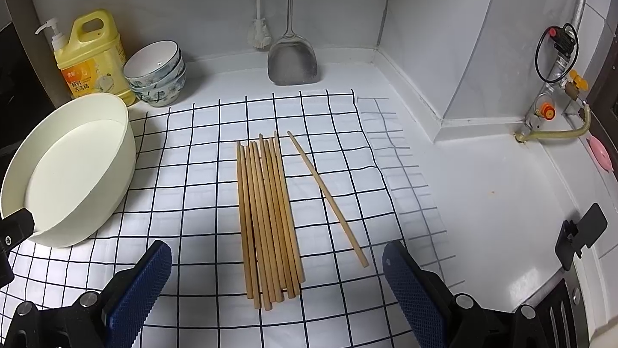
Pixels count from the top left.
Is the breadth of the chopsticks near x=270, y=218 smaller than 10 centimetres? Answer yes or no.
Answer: yes
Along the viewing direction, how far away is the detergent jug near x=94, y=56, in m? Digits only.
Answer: 0.36
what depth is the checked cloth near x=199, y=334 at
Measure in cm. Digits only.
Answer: 24
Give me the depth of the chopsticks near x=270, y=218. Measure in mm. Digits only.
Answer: 329
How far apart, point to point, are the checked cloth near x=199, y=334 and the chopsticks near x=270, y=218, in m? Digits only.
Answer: 0.17
